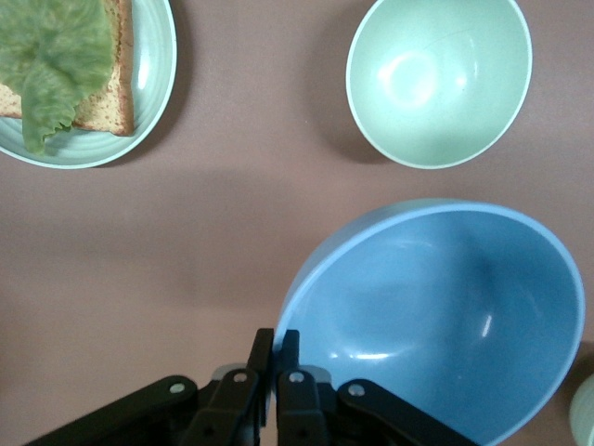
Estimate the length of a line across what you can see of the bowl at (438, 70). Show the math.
Real size ≈ 13.4 cm
Edges: (346, 84), (528, 84)
Apparent size = 528 - 346 = 182 px
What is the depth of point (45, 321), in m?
0.37
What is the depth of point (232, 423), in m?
0.09
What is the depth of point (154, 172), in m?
0.33
